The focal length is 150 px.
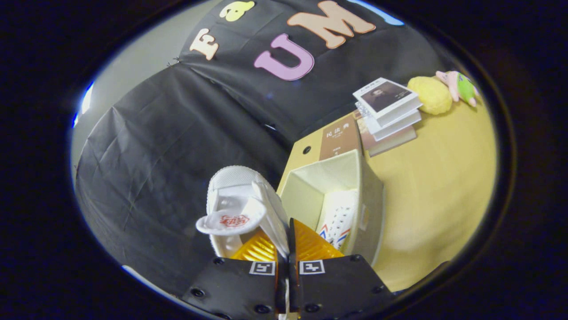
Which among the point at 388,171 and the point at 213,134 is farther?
the point at 213,134

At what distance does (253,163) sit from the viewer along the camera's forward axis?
3.117 feet

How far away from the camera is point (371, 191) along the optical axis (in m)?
0.224

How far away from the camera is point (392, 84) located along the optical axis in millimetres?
336

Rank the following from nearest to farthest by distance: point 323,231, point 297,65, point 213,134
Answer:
1. point 323,231
2. point 297,65
3. point 213,134

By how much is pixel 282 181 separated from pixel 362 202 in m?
0.627

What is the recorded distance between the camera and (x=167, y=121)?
2.133ft

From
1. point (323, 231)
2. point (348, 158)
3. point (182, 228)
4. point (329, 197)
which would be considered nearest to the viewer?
point (348, 158)

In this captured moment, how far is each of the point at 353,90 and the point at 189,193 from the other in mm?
1136

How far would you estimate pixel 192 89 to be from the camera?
804 mm

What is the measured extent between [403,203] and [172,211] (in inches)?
36.36

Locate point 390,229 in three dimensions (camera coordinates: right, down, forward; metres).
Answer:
(0.220, 0.156, 0.224)

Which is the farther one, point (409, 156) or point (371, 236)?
point (409, 156)

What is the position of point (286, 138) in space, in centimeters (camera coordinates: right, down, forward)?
(-0.5, -24.2, 108.9)

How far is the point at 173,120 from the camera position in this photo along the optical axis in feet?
2.226

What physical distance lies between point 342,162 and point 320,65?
734mm

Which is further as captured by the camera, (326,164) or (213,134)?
(213,134)

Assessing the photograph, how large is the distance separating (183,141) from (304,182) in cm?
77.1

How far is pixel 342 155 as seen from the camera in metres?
0.267

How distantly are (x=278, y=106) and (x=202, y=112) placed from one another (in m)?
0.548

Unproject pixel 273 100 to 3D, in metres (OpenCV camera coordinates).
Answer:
(-0.102, -0.527, 0.932)

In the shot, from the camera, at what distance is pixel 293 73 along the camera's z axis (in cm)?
72.5

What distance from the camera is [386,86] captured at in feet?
1.167
